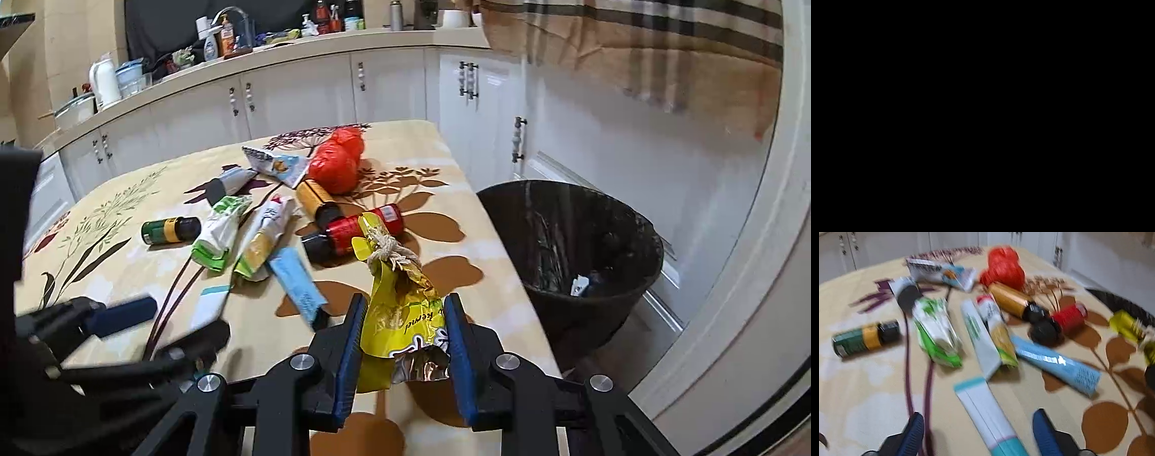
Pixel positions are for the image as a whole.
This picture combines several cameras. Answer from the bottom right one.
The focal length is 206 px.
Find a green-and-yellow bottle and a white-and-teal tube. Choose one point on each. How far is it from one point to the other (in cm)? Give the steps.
Green-and-yellow bottle: pixel (865, 339), depth: about 16.9 cm
White-and-teal tube: pixel (995, 430), depth: about 11.5 cm
Offset across the image: about 13.0 cm
Depth offset = 16.9 - 11.5 = 5.4 cm
Straight-line distance = sqrt(offset across the image^2 + depth offset^2) = sqrt(13.0^2 + 5.4^2) = 14.1 cm
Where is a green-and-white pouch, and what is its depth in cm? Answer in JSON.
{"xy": [938, 332], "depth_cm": 15.6}
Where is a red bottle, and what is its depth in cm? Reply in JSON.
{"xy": [1069, 315], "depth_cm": 17.8}
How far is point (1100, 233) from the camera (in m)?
0.45
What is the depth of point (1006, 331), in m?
0.17
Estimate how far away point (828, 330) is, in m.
0.21
